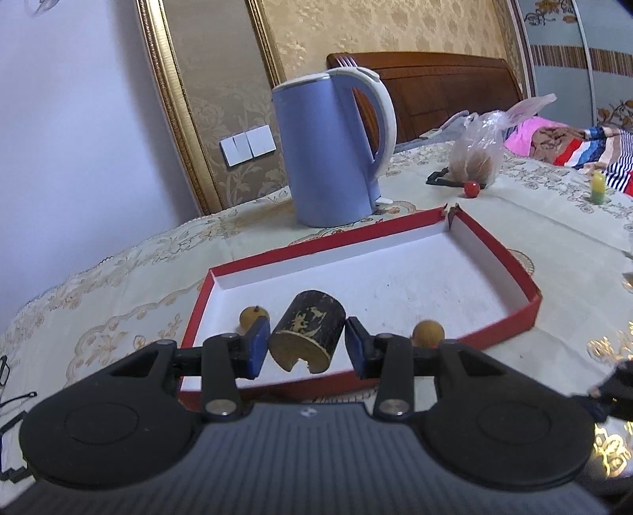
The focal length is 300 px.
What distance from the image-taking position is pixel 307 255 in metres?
0.360

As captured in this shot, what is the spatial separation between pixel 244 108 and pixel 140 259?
1.923ft

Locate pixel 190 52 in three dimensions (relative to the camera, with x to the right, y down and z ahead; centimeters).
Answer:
(-36.6, -61.1, 70.9)

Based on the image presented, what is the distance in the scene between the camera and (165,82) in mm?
690

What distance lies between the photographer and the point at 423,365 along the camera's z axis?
9.6cm

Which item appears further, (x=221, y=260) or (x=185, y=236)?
(x=185, y=236)

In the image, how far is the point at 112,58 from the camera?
2.103 ft

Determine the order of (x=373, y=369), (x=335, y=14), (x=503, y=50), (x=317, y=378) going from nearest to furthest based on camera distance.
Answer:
(x=373, y=369), (x=317, y=378), (x=335, y=14), (x=503, y=50)

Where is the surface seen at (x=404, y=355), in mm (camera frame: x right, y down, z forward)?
(31, 34, 88)

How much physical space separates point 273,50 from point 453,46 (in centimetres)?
126.1

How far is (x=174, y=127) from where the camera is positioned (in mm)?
759

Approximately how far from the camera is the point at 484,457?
0.128 feet

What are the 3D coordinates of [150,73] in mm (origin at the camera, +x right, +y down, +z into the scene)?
(-512, -575, 729)

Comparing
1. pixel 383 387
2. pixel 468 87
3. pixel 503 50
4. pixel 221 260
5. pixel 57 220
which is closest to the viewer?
pixel 383 387

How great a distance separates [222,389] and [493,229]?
0.387m

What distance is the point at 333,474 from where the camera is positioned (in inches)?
1.66

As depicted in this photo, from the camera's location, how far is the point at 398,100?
1093 millimetres

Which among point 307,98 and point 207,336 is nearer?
point 207,336

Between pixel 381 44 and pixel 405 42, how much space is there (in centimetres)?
18.4

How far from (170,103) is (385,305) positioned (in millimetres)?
817

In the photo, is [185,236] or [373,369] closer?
[373,369]

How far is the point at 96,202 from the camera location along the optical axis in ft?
2.530

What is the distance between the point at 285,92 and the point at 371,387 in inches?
15.21
